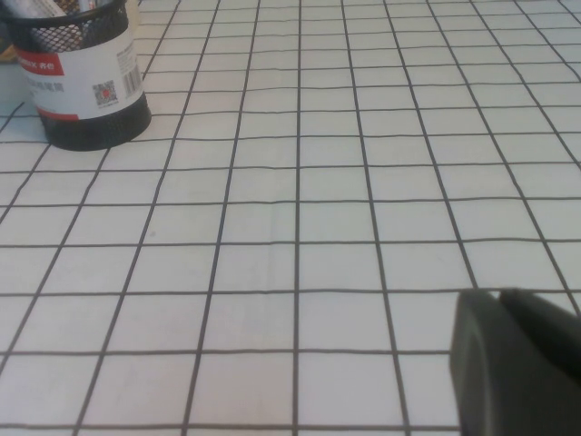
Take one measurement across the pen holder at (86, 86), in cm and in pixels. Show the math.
Real size: about 7.7 cm
Edge pixels: (26, 80), (136, 56)
Apparent size = sqrt((136 - 26)^2 + (80 - 56)^2) = 113 px
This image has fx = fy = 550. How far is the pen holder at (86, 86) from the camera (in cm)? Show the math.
Distance from the camera = focal length * real size / apparent size = 550 * 7.7 / 113 = 37.5 cm
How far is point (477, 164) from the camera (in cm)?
37.9
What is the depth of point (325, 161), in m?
0.39
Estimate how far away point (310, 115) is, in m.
0.44
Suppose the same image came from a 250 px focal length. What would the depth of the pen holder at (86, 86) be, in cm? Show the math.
Distance from the camera = focal length * real size / apparent size = 250 * 7.7 / 113 = 17.0 cm
